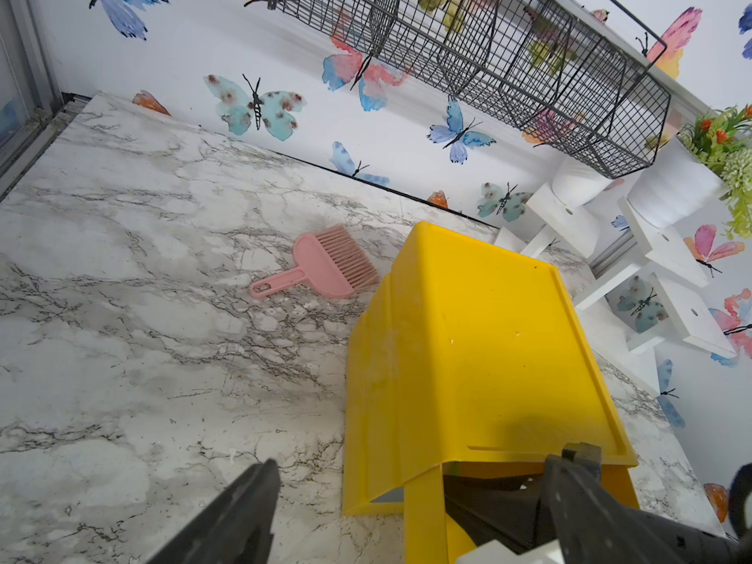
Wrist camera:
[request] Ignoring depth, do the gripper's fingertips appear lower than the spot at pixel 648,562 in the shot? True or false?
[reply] False.
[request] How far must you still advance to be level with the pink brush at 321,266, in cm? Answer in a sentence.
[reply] Depth-wise, along the approach, the pink brush at 321,266 lies in front of the fingers by 40.5 centimetres.
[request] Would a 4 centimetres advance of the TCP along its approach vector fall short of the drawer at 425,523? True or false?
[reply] True.
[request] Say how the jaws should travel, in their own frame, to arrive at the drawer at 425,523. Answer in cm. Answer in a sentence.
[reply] Using the gripper's own axes, the move from the fingertips to the drawer at 425,523 is 0.7 centimetres to the right, 12.4 centimetres down and 6.0 centimetres forward.
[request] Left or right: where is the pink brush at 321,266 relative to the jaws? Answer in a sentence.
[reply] For alignment with the pink brush at 321,266, the direction of travel is left.
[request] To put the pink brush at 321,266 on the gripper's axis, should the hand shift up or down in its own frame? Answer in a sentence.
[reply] In the gripper's own frame, the vertical direction toward the pink brush at 321,266 is down.
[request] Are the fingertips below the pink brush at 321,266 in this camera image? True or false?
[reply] True.
